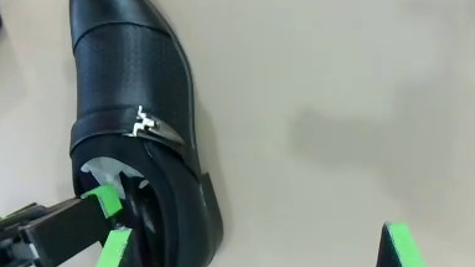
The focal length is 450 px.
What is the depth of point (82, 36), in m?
0.350
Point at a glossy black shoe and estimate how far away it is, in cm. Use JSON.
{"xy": [133, 133], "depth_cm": 30.0}
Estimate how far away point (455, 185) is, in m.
0.326
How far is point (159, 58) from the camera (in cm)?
34.1
